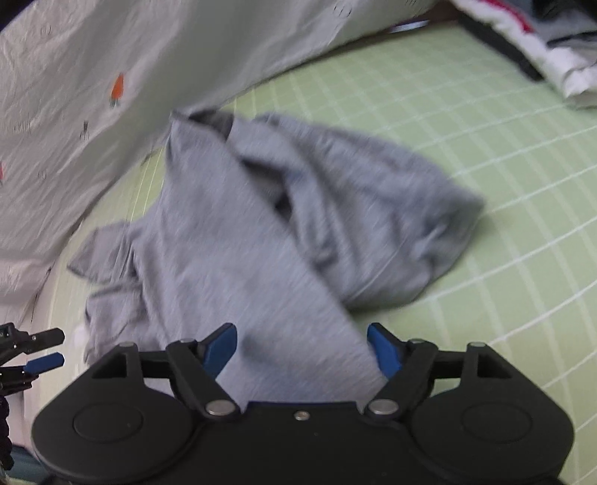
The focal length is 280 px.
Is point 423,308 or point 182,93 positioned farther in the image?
point 182,93

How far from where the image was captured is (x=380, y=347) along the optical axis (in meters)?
0.11

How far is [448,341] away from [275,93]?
430 mm

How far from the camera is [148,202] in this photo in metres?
0.39

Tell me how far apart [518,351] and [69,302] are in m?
0.67

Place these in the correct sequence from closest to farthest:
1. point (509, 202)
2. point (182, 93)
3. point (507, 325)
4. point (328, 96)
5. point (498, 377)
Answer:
1. point (498, 377)
2. point (507, 325)
3. point (509, 202)
4. point (328, 96)
5. point (182, 93)

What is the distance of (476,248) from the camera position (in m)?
0.17

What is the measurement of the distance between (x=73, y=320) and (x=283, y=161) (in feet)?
1.56

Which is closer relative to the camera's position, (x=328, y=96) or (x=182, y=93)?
(x=328, y=96)

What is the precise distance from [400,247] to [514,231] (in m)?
0.10

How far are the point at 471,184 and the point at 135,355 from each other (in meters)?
0.25

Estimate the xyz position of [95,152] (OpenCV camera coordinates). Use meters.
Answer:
(-0.473, -0.244, 0.463)

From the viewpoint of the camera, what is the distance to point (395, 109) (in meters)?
0.27

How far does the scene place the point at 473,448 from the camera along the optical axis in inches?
1.47

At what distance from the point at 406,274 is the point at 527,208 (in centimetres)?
12.6

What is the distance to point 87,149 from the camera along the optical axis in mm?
449

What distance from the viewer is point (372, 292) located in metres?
0.16

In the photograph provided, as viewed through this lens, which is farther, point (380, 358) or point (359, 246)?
point (359, 246)

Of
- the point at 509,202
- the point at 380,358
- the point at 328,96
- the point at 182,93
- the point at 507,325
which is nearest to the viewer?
the point at 380,358

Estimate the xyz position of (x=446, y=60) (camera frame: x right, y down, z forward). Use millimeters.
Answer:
(206, -289, 286)

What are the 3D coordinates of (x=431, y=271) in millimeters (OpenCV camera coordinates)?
(85, 8, 173)

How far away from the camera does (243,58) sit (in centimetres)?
40.5

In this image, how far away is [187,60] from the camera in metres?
0.38
